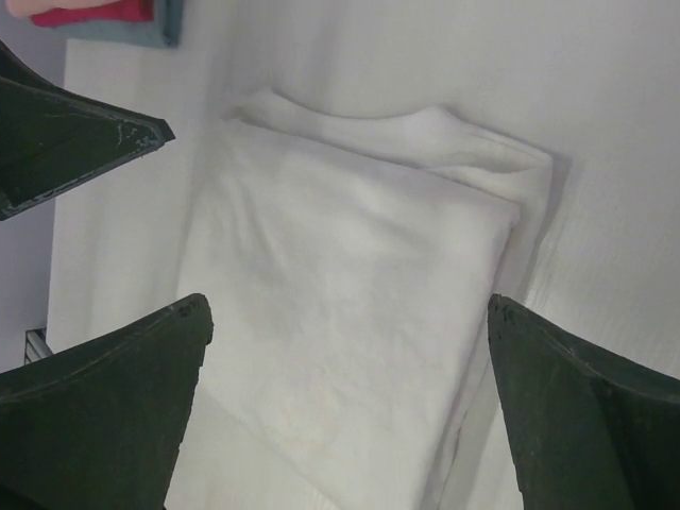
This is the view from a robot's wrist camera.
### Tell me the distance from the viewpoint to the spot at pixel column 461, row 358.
8.8 inches.

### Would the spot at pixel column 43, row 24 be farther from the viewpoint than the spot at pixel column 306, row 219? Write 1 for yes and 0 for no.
1

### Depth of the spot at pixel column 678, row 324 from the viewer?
7.2 inches.

